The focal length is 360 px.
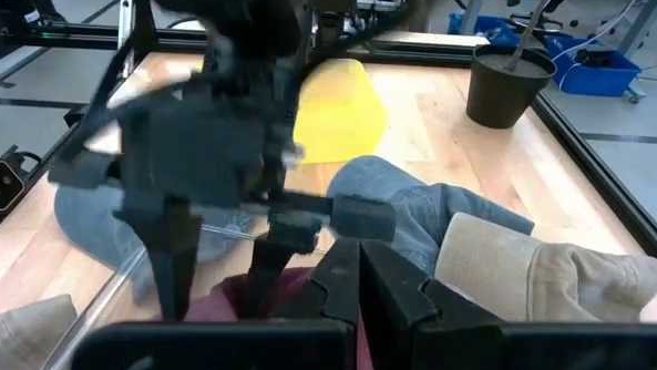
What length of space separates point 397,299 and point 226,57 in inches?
5.83

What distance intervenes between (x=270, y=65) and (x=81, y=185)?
112 millimetres

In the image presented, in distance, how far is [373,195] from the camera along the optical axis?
38.1 centimetres

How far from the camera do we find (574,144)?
19.90 inches

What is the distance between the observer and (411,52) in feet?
2.28

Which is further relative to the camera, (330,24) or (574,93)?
(574,93)

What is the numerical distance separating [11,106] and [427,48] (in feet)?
6.38

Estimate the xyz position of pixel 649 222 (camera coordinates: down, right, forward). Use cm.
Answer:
(4.1, 35.6, 40.2)

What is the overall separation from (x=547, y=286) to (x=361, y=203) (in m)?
0.20

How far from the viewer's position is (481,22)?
238.8 cm

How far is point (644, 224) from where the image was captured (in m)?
0.40

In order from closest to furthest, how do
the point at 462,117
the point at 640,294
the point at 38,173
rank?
the point at 640,294 → the point at 38,173 → the point at 462,117

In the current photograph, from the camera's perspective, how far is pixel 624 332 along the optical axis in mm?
35

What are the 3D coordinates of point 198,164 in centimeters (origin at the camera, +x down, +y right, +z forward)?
(-0.8, -4.8, 13.4)

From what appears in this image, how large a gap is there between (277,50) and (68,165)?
0.388 ft

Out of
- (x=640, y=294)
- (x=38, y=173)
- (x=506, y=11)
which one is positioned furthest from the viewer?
(x=506, y=11)

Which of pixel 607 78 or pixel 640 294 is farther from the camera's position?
pixel 607 78

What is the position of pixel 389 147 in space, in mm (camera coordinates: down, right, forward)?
(-51, 84, 500)

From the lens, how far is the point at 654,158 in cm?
162.4

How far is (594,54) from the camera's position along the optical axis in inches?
79.97

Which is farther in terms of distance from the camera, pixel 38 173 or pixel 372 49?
pixel 372 49

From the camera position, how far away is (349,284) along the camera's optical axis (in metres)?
0.07

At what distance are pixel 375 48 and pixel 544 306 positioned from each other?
0.56 m
